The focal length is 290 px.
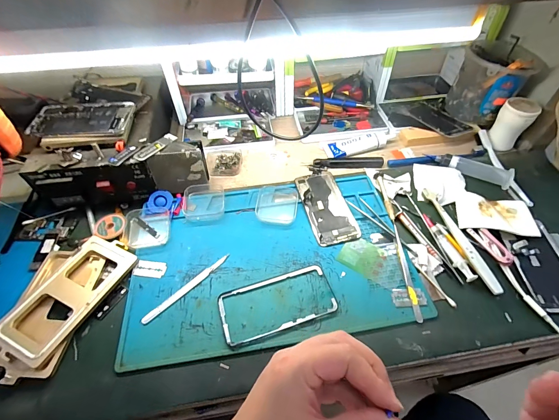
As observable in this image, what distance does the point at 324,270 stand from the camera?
1.296ft

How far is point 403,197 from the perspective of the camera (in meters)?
0.476

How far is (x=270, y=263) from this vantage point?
15.91 inches

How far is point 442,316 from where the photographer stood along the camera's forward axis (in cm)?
35.5

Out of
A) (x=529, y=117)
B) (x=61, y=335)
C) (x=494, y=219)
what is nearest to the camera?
(x=61, y=335)

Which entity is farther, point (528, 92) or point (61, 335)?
point (528, 92)

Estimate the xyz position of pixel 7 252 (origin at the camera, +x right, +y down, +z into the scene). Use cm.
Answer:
(-38.5, 6.0, 41.7)

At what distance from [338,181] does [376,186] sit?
0.063 meters

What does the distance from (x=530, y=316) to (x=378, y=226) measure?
0.207 m

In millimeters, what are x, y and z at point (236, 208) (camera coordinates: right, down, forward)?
(-68, -2, 461)

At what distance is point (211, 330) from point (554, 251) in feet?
1.555

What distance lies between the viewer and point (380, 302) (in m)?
0.367

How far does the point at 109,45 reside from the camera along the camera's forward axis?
0.433 metres

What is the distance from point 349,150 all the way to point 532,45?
1.253ft

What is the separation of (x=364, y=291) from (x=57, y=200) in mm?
453

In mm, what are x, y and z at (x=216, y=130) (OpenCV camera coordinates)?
(-128, -160, 594)

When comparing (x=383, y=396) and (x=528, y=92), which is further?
(x=528, y=92)

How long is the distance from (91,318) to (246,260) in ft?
0.649

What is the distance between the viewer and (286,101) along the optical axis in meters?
0.603

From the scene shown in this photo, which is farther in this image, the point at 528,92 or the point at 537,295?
the point at 528,92

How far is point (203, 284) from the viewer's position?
384 mm

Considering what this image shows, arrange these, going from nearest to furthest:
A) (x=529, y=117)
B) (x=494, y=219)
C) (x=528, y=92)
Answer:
(x=494, y=219)
(x=529, y=117)
(x=528, y=92)

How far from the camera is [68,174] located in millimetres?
406
